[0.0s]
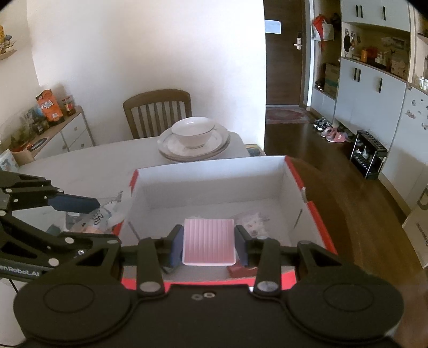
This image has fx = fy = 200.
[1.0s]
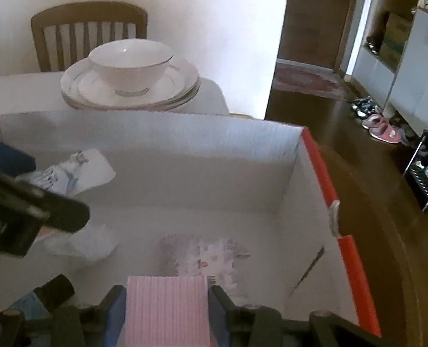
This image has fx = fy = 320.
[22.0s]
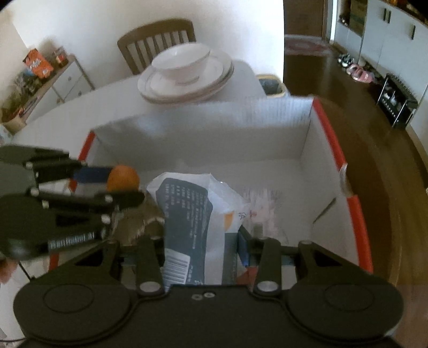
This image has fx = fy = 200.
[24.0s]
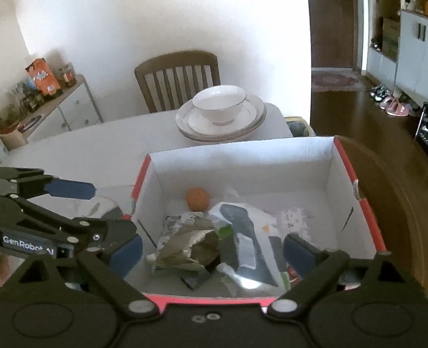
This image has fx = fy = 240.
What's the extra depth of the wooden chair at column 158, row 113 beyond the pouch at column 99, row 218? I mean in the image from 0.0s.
105.9 centimetres
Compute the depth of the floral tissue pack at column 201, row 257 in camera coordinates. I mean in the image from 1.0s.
22.7 centimetres
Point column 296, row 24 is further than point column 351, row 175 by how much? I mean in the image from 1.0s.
223.2 centimetres
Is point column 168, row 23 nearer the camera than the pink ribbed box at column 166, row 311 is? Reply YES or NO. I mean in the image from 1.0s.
NO
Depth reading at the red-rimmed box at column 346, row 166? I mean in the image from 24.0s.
27.2 centimetres
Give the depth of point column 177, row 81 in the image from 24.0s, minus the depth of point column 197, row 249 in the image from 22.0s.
111.2 centimetres
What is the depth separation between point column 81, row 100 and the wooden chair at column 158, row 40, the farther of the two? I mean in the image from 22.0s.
36.6 centimetres
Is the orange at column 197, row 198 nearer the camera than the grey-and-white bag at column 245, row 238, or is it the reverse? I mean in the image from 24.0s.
The grey-and-white bag
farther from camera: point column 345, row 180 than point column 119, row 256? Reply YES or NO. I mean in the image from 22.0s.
YES
